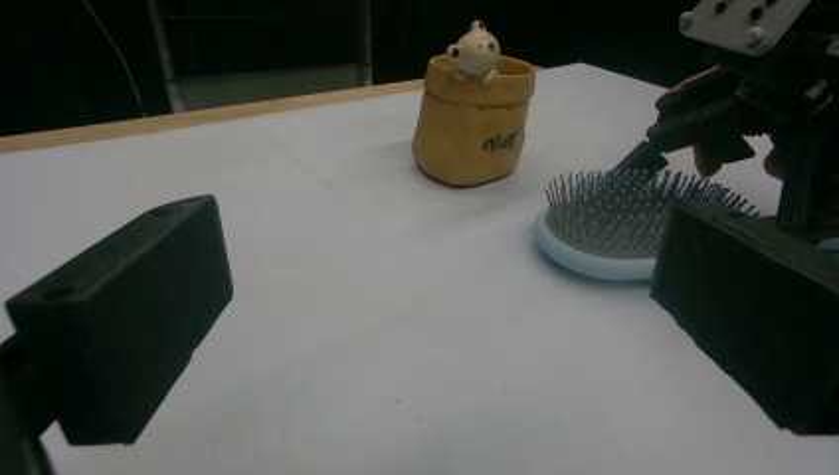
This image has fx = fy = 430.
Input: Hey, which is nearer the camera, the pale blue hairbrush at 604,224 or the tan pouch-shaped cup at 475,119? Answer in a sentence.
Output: Measured from the camera, the closer of the pale blue hairbrush at 604,224 and the tan pouch-shaped cup at 475,119 is the pale blue hairbrush.
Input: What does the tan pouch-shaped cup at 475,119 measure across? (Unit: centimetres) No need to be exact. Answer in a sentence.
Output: The width across the tan pouch-shaped cup at 475,119 works out to 7 centimetres.
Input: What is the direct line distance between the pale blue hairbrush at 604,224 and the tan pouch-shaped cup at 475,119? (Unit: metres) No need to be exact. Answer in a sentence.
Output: Between the pale blue hairbrush at 604,224 and the tan pouch-shaped cup at 475,119, the distance is 0.11 metres.
